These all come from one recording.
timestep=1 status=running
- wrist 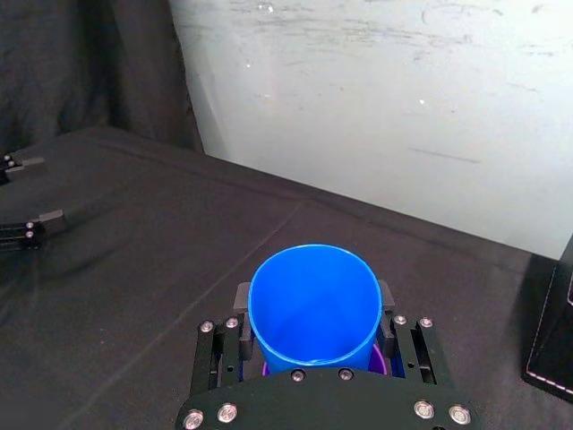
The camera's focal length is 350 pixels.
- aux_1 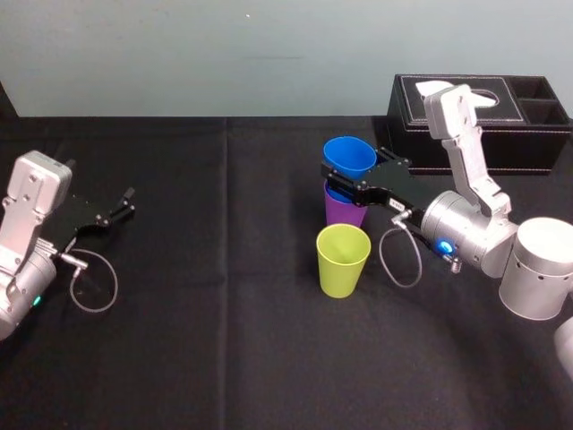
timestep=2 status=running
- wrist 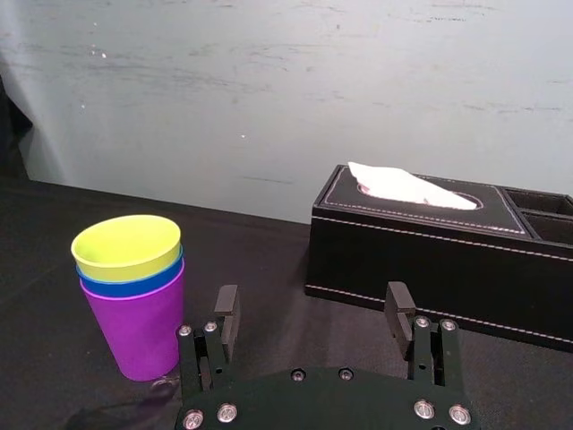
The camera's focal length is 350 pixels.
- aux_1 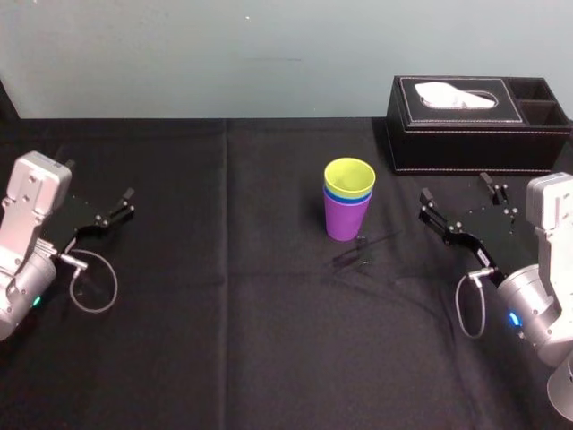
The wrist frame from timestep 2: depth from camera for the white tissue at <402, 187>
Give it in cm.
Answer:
32.2
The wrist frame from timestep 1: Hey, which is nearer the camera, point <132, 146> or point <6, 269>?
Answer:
point <6, 269>
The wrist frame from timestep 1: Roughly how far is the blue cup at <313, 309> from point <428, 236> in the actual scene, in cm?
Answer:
23.0
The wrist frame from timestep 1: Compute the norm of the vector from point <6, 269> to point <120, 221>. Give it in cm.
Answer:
13.1
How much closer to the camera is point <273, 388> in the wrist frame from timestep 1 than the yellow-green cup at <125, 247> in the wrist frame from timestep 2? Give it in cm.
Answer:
12.9
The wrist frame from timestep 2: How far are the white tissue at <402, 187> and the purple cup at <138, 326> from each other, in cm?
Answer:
24.3
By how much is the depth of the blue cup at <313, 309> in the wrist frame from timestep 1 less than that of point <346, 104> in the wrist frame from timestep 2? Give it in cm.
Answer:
44.6
